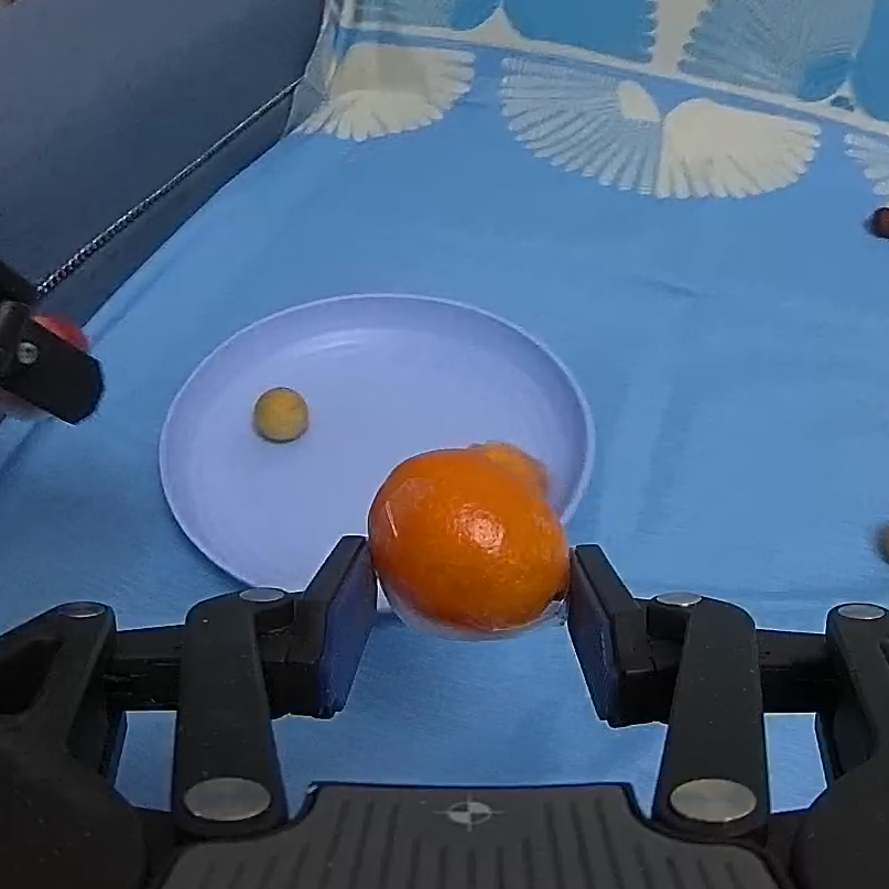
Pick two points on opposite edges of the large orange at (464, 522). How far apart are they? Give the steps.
Real size ≈ 3.2 cm
Edges: (455, 447), (480, 636)
Size in pixels = √((480 - 455)² + (636 - 447)²) = 191 px
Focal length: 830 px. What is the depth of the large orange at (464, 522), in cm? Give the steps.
Depth = focal length × real size / size in pixels = 830 × 3.2 / 191 = 13.9 cm
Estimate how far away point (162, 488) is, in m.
0.367
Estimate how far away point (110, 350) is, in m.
0.434
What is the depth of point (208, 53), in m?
0.537
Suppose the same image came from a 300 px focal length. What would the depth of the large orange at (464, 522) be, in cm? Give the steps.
Depth = focal length × real size / size in pixels = 300 × 3.2 / 191 = 5.0 cm
